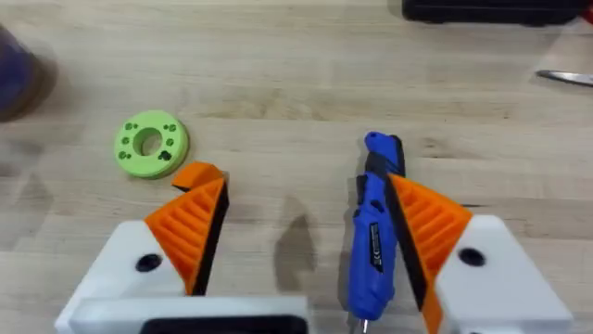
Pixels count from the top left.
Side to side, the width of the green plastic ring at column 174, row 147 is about 0.091 meters.
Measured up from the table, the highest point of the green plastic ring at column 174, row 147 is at 0.022 meters.
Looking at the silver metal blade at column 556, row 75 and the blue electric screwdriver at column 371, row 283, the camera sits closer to the blue electric screwdriver.
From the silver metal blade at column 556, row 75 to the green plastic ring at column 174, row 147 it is 0.491 meters.
